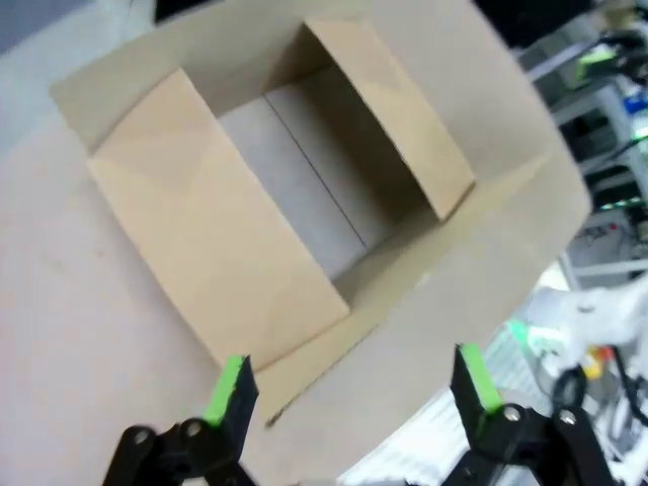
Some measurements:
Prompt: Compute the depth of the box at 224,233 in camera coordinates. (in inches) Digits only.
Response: 11.2

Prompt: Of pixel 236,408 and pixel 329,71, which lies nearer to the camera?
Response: pixel 236,408

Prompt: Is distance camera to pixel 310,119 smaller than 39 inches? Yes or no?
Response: yes

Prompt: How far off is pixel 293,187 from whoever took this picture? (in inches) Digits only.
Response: 17.5

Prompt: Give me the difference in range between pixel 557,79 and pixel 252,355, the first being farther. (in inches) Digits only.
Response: 50.9

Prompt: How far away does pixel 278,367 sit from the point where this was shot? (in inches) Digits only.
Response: 11.4

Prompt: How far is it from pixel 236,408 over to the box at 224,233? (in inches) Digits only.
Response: 7.6

